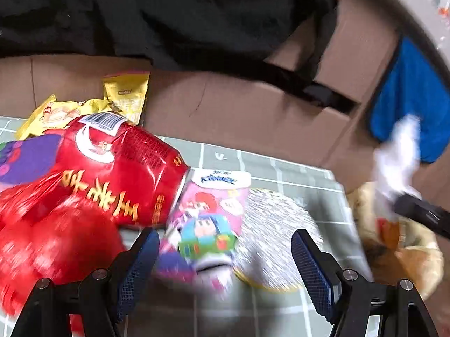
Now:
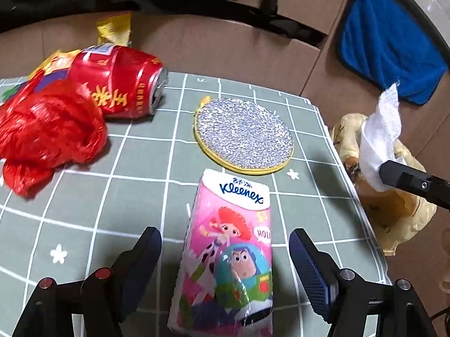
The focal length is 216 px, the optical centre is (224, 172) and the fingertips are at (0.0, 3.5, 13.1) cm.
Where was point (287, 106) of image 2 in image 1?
[313, 190]
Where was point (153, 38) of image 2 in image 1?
[165, 96]
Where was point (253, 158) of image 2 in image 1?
[277, 270]
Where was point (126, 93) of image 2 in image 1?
[137, 203]
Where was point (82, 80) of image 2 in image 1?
[76, 166]
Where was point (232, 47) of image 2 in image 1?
[258, 113]
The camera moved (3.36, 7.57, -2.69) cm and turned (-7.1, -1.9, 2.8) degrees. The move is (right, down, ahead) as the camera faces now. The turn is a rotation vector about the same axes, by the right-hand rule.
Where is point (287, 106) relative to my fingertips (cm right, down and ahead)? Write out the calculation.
In image 1: (313, 190)
Lens distortion: too large to triangulate
Depth by eye ≈ 28.8 cm
Right of the camera ≈ 9.0 cm
Down from the camera ≈ -9.4 cm
From the fingertips = (right, down, depth) - fingertips = (9.0, -9.4, 28.8) - (0.0, 3.5, 13.1) = (9.0, -12.9, 15.7) cm
Would the fingertips close on that exact spot? no
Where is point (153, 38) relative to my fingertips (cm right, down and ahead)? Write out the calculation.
In image 1: (165, 96)
Lens distortion: too large to triangulate
Depth by eye ≈ 24.5 cm
Right of the camera ≈ -9.9 cm
Down from the camera ≈ -18.5 cm
From the fingertips = (right, down, depth) - fingertips = (-9.9, -18.5, 24.5) - (0.0, 3.5, 13.1) = (-9.9, -22.0, 11.4) cm
Would the fingertips close on that exact spot? no
